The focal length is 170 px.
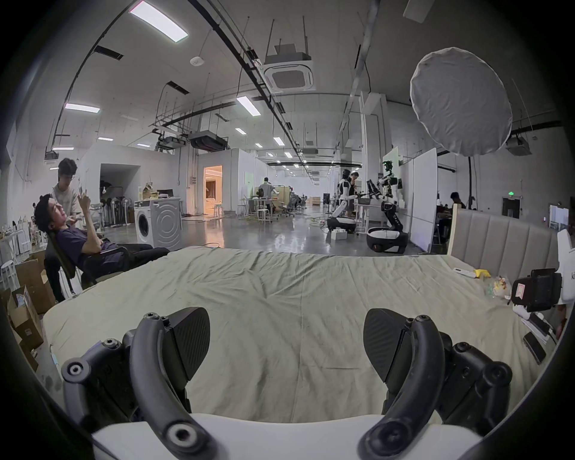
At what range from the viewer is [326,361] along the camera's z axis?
0.29m

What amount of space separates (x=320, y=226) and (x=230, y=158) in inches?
189.96

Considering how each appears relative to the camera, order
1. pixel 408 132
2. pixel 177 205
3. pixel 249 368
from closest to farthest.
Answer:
1. pixel 249 368
2. pixel 177 205
3. pixel 408 132

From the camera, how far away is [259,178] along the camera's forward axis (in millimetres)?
7501

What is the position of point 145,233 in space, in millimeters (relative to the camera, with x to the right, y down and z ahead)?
(-2073, 40, 1916)

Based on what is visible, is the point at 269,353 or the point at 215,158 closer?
the point at 269,353

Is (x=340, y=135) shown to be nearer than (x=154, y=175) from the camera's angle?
No

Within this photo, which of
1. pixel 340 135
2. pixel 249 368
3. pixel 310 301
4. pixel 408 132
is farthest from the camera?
pixel 340 135

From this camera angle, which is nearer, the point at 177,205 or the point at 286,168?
the point at 177,205

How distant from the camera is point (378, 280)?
2.184 feet

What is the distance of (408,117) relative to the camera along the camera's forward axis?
484.0 cm

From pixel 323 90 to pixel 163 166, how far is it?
698.7 cm

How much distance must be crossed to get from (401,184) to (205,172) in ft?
24.26

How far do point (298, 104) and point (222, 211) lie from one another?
18.122 ft

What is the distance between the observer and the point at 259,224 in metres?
5.18

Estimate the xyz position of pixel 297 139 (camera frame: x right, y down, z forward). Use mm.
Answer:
(492, -4464, 7575)

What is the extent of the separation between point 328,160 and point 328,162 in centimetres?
21.6

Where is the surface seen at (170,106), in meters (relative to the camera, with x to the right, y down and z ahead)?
(-4.642, -4.926, 4.506)

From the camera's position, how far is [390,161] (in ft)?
7.78

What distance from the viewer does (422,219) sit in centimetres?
244.5

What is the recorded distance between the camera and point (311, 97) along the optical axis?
5.24 meters

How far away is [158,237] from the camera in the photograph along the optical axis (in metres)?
1.97

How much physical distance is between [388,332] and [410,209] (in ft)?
12.85
